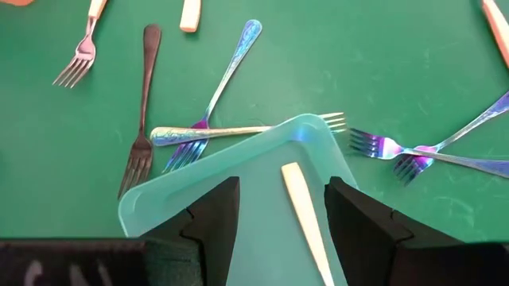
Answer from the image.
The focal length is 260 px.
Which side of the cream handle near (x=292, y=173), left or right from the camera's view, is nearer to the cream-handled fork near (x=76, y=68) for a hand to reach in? Left.
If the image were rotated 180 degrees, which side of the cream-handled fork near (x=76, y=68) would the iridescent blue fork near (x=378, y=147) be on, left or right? Left.
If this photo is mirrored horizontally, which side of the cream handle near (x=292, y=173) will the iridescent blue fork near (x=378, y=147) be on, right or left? Left.
